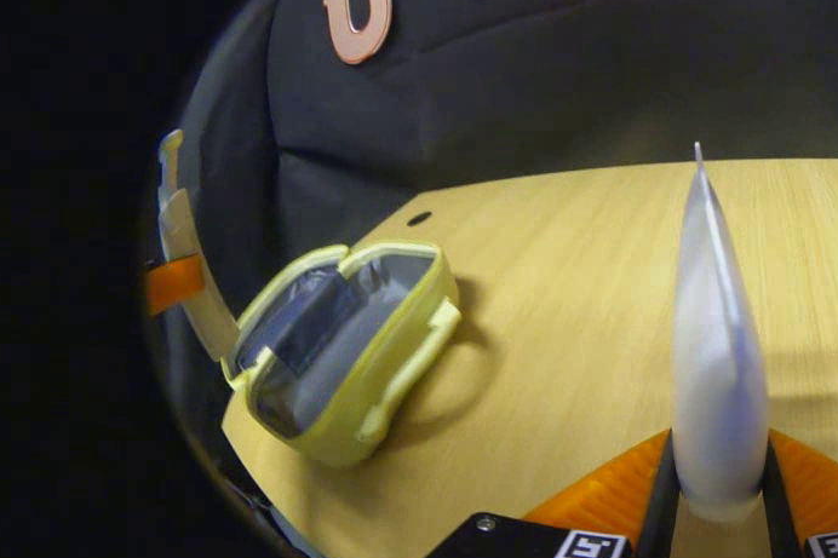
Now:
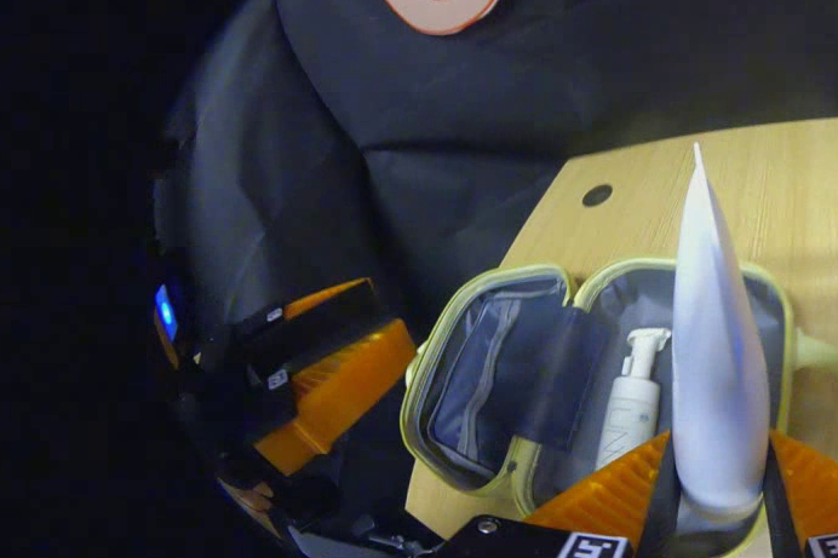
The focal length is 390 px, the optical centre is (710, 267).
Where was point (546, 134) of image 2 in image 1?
[401, 163]
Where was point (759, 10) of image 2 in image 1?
[541, 60]
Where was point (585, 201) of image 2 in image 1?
[409, 223]
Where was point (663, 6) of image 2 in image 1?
[477, 58]
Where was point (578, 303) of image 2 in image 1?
[341, 272]
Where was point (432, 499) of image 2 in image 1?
[238, 415]
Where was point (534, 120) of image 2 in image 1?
[392, 148]
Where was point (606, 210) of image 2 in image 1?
[417, 228]
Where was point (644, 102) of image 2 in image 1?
[465, 141]
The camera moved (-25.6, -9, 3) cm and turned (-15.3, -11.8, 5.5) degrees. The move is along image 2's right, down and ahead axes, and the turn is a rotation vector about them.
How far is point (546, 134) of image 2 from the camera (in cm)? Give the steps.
Match in image 1: (401, 163)
Lens distortion: too large to triangulate
Depth by eye ≈ 57.8 cm
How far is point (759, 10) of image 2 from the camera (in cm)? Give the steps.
Match in image 1: (541, 60)
Lens distortion: too large to triangulate
Depth by eye ≈ 36.6 cm
